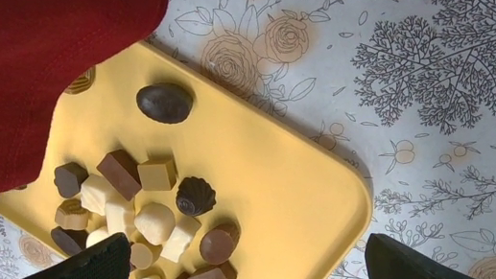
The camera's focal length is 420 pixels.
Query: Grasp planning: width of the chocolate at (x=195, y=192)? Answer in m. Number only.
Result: 0.027
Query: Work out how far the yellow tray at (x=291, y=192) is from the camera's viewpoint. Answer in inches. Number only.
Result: 11.1
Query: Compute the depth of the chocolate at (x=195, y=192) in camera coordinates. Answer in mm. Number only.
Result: 299
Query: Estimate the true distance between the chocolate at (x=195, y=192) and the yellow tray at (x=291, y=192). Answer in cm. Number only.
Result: 6.9
